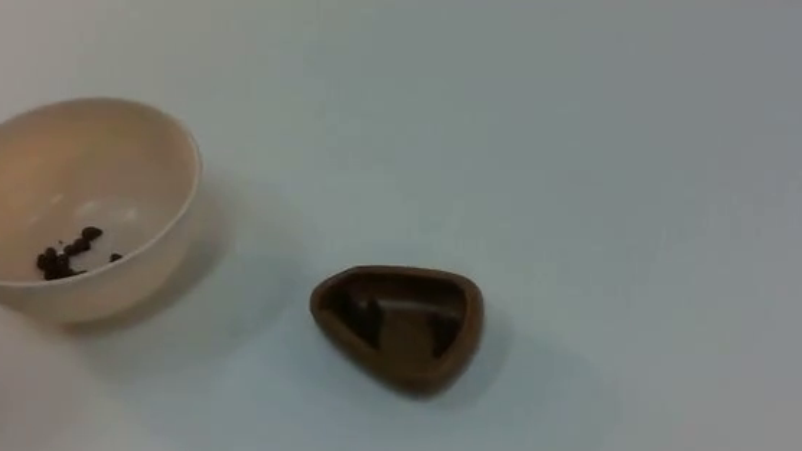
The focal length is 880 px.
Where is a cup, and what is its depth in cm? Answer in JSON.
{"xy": [401, 368], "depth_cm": 44.3}
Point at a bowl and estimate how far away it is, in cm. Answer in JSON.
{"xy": [55, 175], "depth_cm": 53.5}
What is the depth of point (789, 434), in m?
0.431
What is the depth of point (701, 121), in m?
0.585
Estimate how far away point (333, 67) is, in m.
0.644
